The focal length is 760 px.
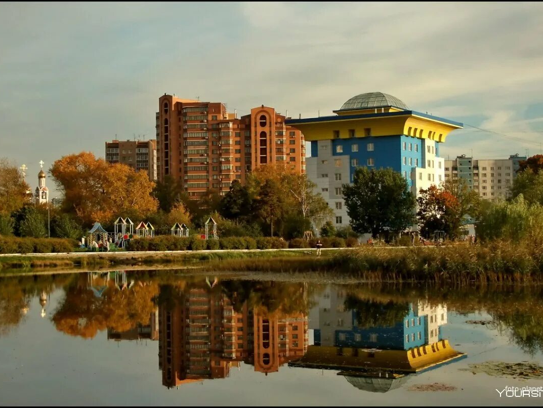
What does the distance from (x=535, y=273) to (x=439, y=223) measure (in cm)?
3593

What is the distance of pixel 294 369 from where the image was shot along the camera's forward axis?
16.6 m

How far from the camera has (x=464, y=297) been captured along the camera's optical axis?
86.2ft

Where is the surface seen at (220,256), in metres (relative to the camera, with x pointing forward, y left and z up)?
(51.70, 3.44, -3.54)

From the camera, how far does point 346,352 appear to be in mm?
18009

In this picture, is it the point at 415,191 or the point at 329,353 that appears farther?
the point at 415,191

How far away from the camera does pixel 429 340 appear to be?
19.2m

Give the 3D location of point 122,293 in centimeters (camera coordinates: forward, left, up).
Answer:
(3024, 591, -354)

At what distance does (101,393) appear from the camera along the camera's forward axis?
13957mm

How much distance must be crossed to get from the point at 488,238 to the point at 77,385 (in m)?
25.0

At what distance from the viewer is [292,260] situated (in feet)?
153

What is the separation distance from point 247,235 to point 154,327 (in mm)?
40668

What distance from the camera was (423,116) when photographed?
246 feet

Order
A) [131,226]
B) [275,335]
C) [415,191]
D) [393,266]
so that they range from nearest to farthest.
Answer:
[275,335] → [393,266] → [131,226] → [415,191]

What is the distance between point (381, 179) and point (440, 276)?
32.7 meters

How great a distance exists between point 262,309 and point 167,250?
29.3 meters

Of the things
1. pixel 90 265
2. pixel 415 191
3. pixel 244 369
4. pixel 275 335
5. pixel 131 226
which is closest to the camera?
pixel 244 369

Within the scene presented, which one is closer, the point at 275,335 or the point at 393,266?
the point at 275,335

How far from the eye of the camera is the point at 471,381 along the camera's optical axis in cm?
1468

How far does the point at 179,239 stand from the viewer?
178 feet

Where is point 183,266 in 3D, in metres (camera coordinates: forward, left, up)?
(45.46, 5.23, -3.72)

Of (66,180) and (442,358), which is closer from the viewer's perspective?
(442,358)

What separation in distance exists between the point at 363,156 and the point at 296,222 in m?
12.7
